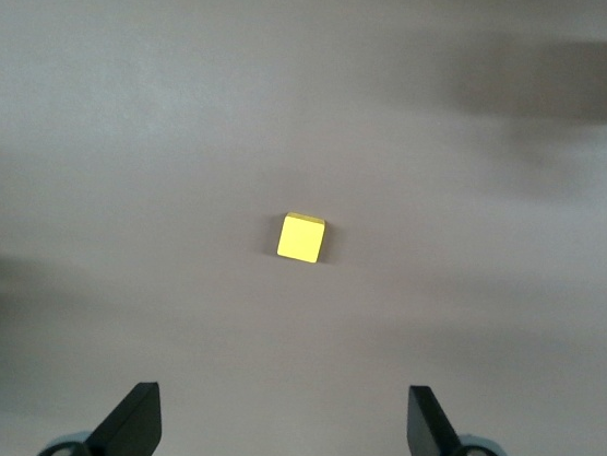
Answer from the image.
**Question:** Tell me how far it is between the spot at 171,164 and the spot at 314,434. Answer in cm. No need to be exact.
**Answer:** 43 centimetres

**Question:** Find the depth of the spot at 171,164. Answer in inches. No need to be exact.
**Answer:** 22 inches

